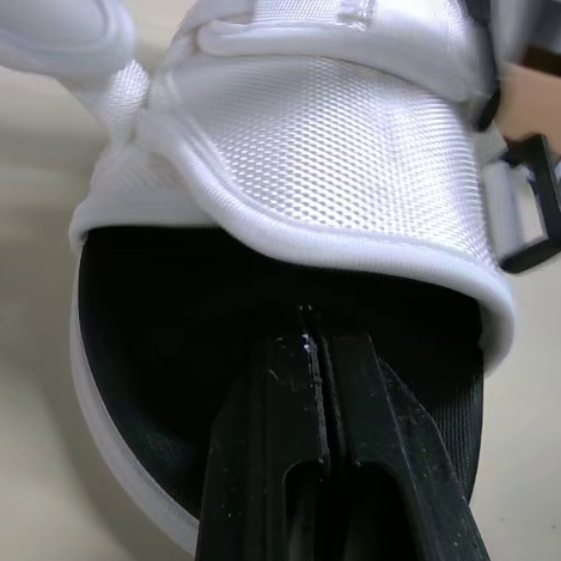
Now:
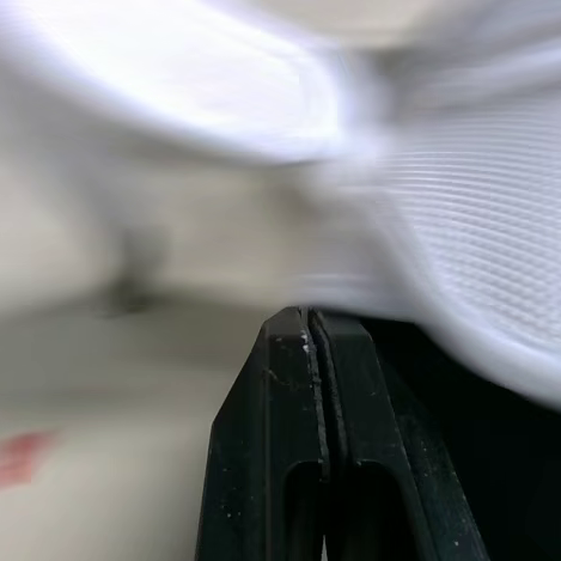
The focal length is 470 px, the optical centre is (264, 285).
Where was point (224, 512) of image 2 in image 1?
on the gripper
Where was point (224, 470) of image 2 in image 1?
on the gripper
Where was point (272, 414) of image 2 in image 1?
on the gripper
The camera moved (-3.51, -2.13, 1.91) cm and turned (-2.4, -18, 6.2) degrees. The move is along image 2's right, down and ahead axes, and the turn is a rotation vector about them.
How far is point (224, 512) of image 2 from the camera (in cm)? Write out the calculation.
Same point in image 1: it moves with the camera, so can't triangulate
Depth ≈ 5.3 cm
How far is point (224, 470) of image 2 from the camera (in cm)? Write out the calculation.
Same point in image 1: it moves with the camera, so can't triangulate
Depth ≈ 5.7 cm
